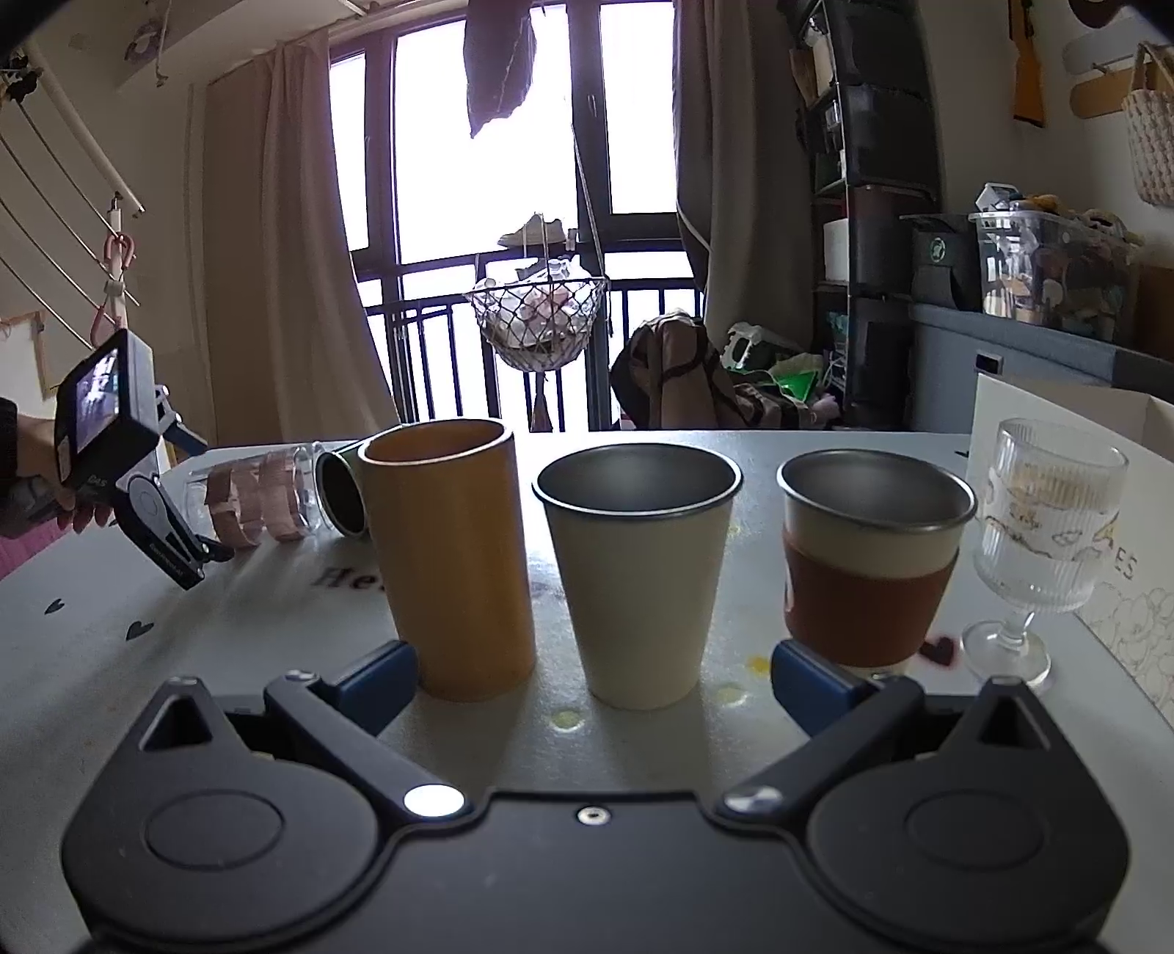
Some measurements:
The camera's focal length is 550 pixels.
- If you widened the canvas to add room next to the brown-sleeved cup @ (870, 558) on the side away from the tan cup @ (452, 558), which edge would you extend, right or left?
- right
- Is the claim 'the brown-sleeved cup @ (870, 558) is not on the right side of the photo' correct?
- no
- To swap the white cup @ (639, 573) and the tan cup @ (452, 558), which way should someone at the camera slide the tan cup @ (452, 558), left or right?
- right
